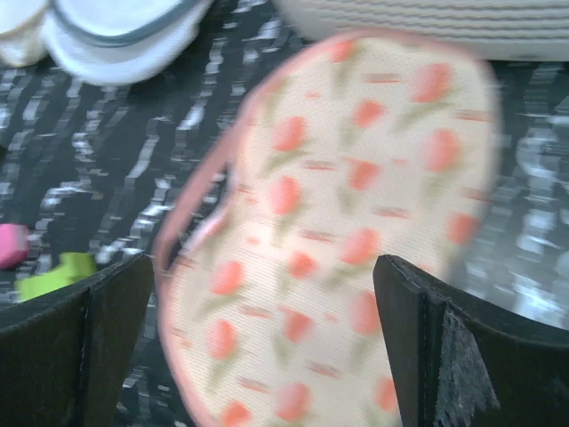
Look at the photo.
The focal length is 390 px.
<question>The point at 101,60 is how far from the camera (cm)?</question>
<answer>~37.4 centimeters</answer>
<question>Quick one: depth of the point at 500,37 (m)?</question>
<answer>~0.244 meters</answer>
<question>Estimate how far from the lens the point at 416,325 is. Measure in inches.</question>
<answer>~4.1 inches</answer>
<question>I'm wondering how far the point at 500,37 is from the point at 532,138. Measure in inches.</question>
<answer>~2.8 inches</answer>
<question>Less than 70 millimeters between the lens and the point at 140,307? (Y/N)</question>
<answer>N</answer>
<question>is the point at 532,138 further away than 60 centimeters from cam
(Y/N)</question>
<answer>N</answer>
